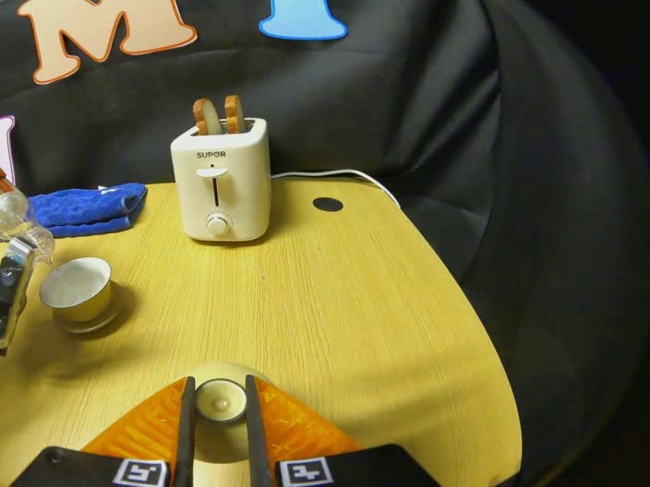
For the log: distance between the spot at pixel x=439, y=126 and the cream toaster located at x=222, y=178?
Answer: Around 0.475 metres
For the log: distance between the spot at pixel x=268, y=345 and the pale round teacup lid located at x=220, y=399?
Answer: Around 0.155 metres
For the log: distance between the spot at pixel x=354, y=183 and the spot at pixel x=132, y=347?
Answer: Around 0.549 metres
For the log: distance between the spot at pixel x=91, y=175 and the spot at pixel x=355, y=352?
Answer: Around 0.709 metres
